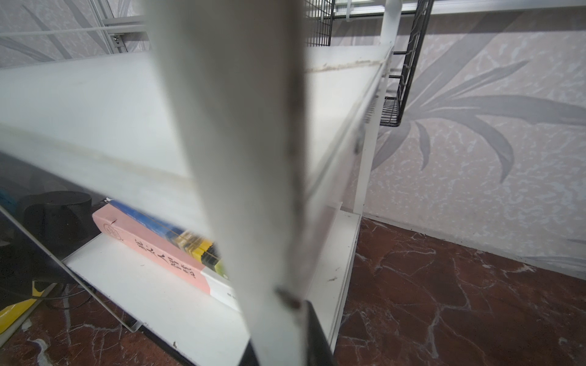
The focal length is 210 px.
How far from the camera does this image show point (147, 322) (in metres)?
0.180

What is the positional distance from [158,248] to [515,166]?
55.5cm

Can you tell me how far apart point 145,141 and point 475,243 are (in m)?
0.607

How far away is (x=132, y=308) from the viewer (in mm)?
189

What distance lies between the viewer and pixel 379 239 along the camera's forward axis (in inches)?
17.40

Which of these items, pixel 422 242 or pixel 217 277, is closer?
pixel 217 277

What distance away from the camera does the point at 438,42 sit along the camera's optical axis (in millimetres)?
323

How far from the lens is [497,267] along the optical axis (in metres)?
0.387

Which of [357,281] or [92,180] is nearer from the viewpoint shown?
[92,180]

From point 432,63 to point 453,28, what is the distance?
0.152ft

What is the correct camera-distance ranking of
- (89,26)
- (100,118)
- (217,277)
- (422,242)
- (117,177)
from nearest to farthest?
1. (117,177)
2. (100,118)
3. (217,277)
4. (422,242)
5. (89,26)

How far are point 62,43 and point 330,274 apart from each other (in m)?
0.804

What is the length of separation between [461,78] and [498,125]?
0.317ft

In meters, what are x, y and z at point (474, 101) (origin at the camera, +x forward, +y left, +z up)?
(0.339, -0.309, 0.129)

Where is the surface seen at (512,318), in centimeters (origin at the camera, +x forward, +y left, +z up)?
(32.5, -35.8, -19.7)

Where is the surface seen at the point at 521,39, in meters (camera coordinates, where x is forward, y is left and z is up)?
(0.286, -0.326, 0.188)

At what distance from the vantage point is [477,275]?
37.8 centimetres

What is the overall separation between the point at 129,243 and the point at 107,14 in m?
0.650

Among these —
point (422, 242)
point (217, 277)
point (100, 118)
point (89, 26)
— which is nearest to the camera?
point (100, 118)

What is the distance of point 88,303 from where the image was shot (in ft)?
1.191

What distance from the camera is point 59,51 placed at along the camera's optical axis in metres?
0.518

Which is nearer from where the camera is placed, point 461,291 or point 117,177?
point 117,177

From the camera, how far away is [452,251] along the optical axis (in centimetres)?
41.5
